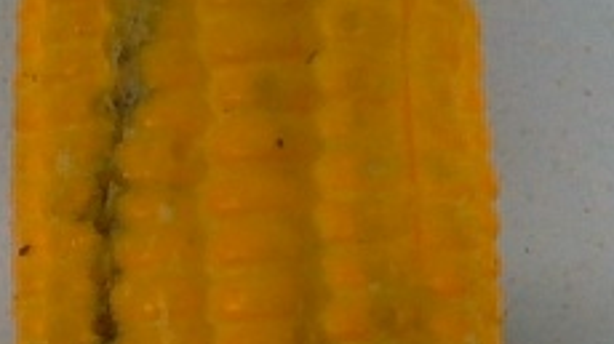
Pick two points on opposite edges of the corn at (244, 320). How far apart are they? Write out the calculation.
Physical size ~ 3.9 cm
Edges: (14, 320), (500, 320)
Size in pixels = 500 - 14 = 486 px
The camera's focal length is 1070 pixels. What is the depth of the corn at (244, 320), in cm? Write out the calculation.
Distance from the camera = focal length * physical size / size in pixels = 1070 * 3.9 / 486 = 8.6 cm
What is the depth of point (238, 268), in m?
0.079
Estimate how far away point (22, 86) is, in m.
0.085
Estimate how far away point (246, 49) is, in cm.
8.0
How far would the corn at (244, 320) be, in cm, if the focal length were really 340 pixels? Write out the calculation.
Distance from the camera = focal length * physical size / size in pixels = 340 * 3.9 / 486 = 2.7 cm
